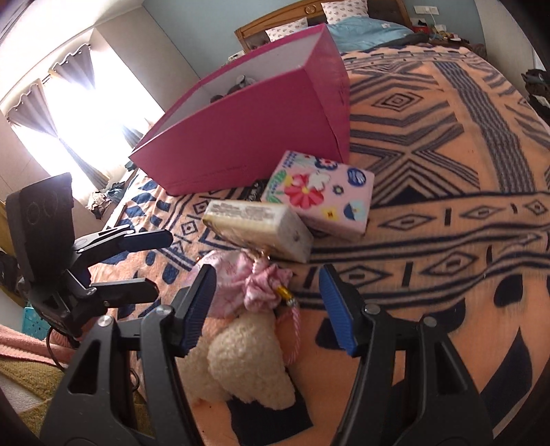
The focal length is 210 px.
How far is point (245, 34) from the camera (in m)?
1.731
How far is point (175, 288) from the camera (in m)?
0.207
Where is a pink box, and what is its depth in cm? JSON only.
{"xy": [331, 194], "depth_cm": 13.7}
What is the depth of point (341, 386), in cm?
9.0
